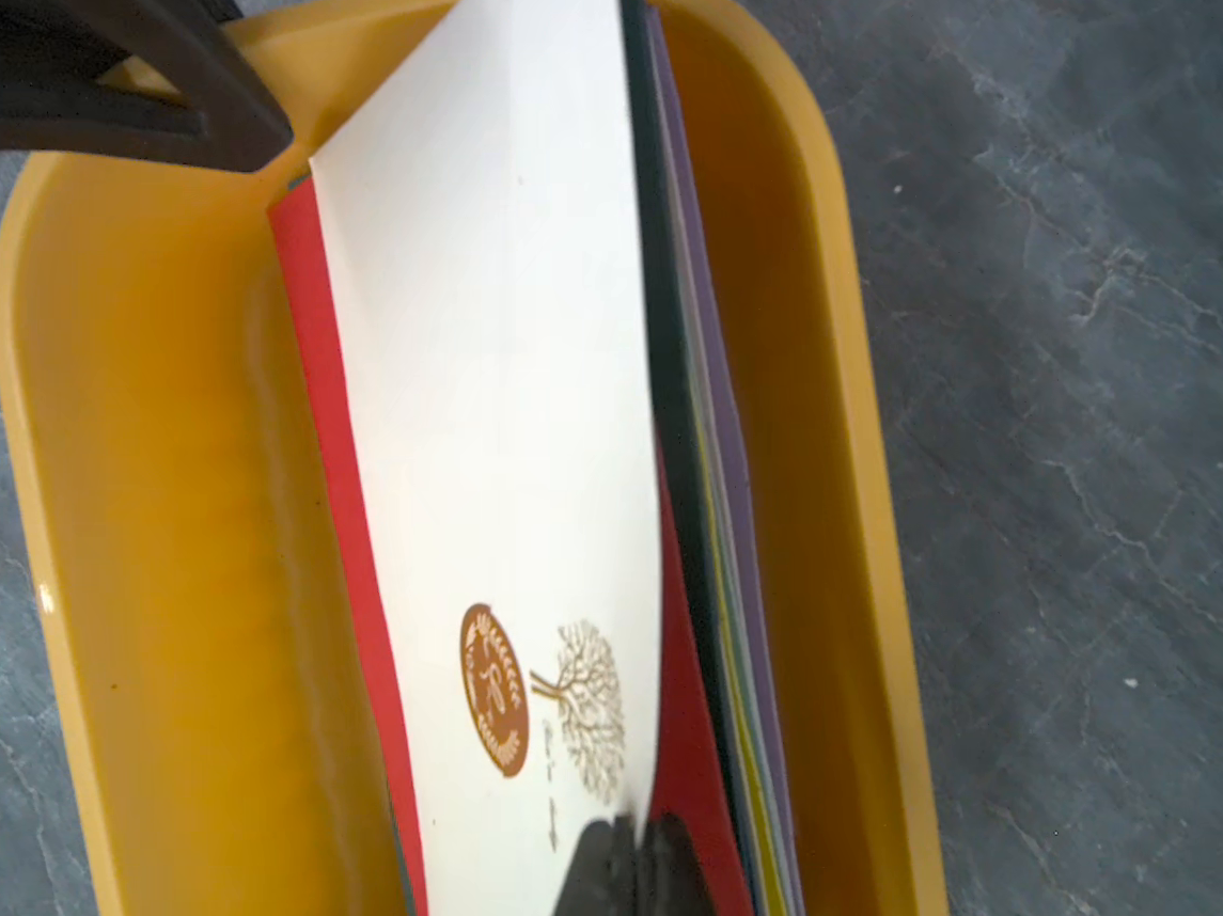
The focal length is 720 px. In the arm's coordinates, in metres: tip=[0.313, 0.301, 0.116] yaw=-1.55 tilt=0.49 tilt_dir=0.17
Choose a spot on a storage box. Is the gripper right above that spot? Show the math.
Storage box: pixel (126, 474)
Spot straight below the gripper: (668, 643)
Gap right in the image: about -0.123 m
Gap up in the image: about 0.045 m
Image right, in the arm's axes = (cos(yaw), sin(yaw)) = (cos(-1.55), sin(-1.55)) = (0.021, -1.000)
Image up, in the arm's axes = (-sin(yaw), cos(yaw)) = (1.000, 0.021)
Move = gap right * image right + gap up * image up = -0.123 * (0.021, -1.000) + 0.045 * (1.000, 0.021) = (0.042, 0.124) m
Target = tip + move = (0.313, 0.301) + (0.042, 0.124) = (0.355, 0.425) m
Length of the move = sqrt(0.042^2 + 0.124^2) = 0.131 m
Lined up (within 0.02 m)? 0.131 >= 0.02, so no
